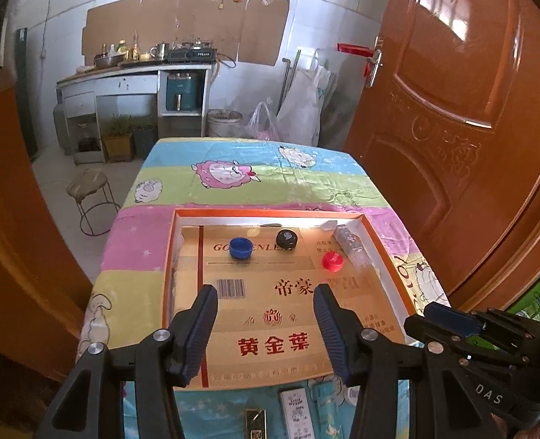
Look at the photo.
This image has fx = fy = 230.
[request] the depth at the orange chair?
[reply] not in the image
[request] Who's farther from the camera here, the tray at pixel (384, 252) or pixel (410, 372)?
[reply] the tray at pixel (384, 252)
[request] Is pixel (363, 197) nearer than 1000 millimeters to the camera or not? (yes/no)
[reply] yes
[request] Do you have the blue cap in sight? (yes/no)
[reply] yes
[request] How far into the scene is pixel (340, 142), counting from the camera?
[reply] around 1469 millimeters
